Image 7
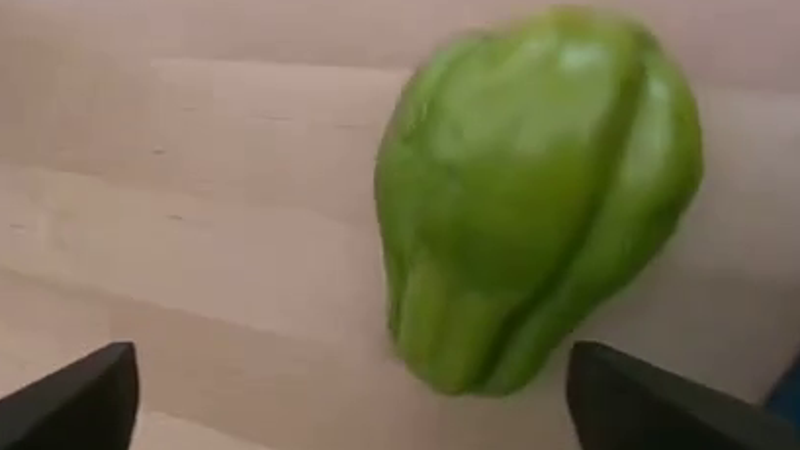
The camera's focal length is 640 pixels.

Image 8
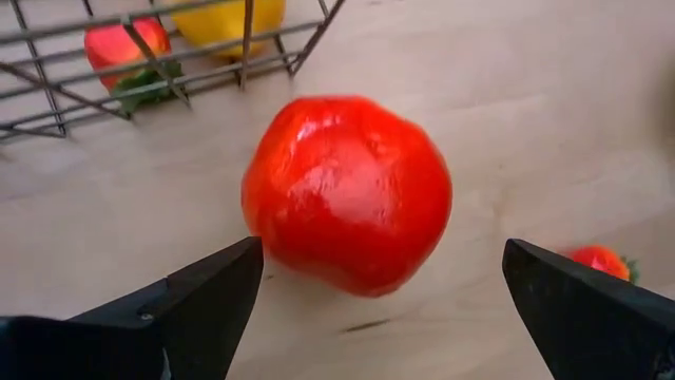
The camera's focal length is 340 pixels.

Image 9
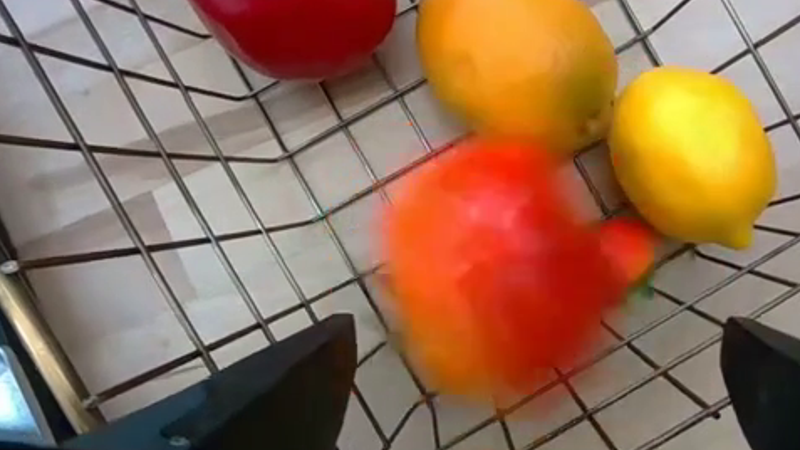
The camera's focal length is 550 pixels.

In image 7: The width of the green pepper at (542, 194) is 92 mm.
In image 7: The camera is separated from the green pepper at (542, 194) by 137 mm.
